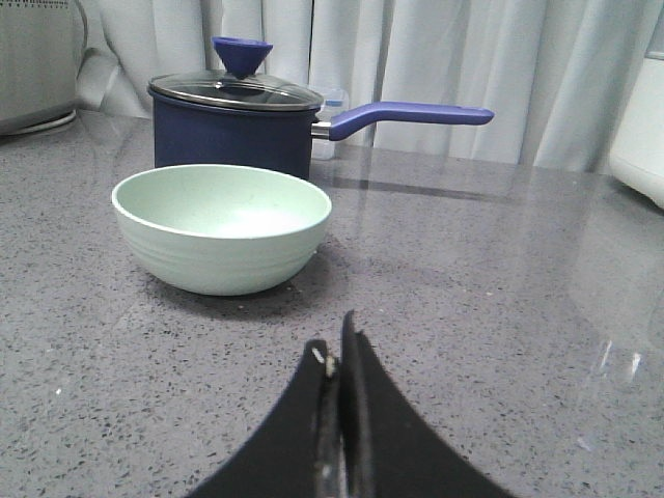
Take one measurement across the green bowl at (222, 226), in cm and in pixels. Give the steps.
Physical size: about 11.7 cm
Opposite edges: (120, 229), (326, 229)
Size in pixels = 326 - 120 = 206 px
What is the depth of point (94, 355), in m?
0.253
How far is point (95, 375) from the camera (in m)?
0.241
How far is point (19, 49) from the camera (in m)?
0.557
